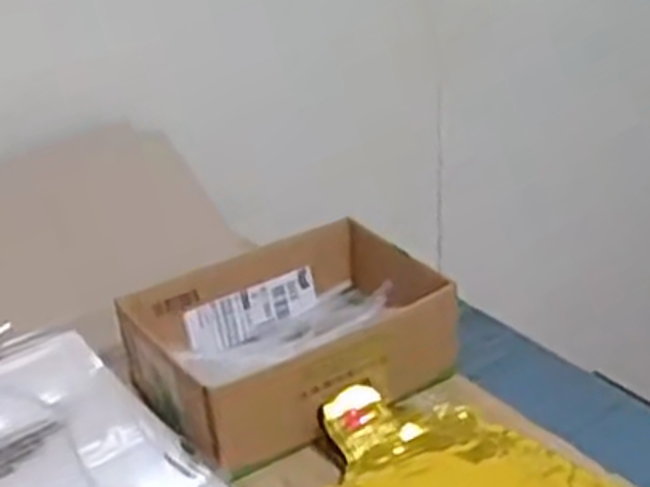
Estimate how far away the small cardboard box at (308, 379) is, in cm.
65.7
